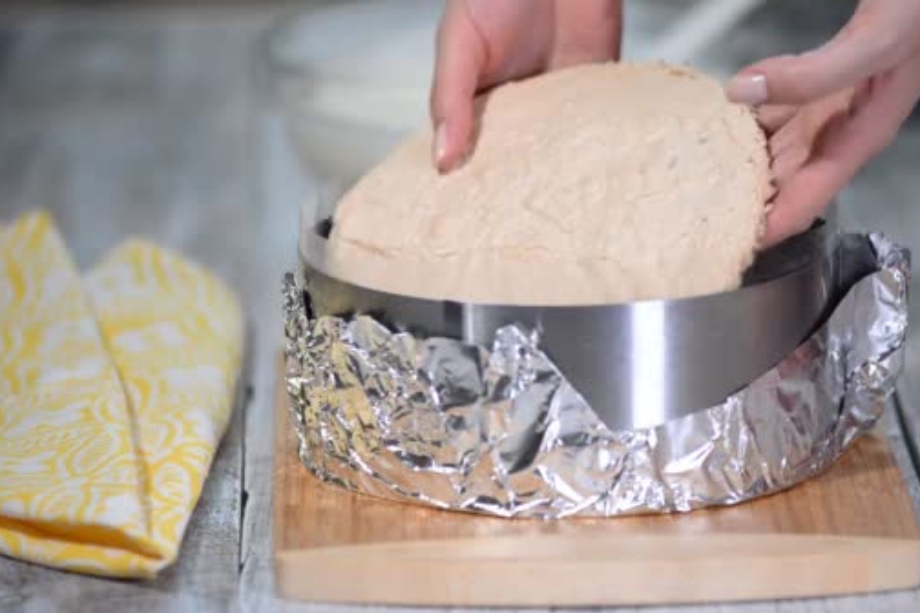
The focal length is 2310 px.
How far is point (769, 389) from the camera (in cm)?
80.9
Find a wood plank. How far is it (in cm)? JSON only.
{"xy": [617, 553], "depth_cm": 78.1}
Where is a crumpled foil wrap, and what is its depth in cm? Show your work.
Pixel: (559, 436)
Opposite edges: (296, 425), (893, 387)
Apparent size = sqrt((893 - 296)^2 + (425 - 387)^2) = 598 px
True size ≈ 20.8 cm
Distance = focal length * true size / apparent size = 2310 * 20.8 / 598 = 80.3 cm
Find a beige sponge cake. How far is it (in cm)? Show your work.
Pixel: (570, 196)
Opposite edges: (333, 239), (767, 159)
Apparent size = sqrt((767 - 333)^2 + (239 - 159)^2) = 441 px
True size ≈ 15.7 cm
Distance = focal length * true size / apparent size = 2310 * 15.7 / 441 = 82.2 cm
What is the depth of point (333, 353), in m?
0.818
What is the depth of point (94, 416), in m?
0.889
